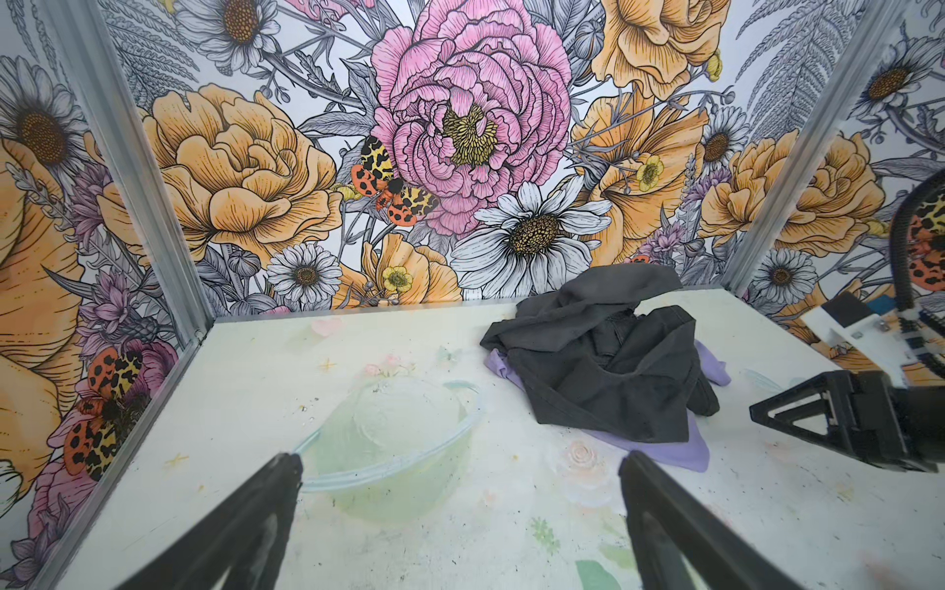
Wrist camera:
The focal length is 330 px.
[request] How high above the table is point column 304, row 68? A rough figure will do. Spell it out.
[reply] thirty-seven centimetres
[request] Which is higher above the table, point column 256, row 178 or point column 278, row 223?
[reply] point column 256, row 178
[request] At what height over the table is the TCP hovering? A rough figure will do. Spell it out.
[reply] thirty centimetres
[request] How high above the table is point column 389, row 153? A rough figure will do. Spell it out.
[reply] twenty-seven centimetres
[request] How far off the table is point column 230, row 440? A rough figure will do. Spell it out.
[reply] zero centimetres
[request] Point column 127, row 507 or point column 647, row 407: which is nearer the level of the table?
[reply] point column 127, row 507
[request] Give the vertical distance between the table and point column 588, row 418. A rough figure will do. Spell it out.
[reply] four centimetres
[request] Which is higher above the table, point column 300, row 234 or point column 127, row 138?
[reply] point column 127, row 138
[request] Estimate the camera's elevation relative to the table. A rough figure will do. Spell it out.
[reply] thirty-nine centimetres
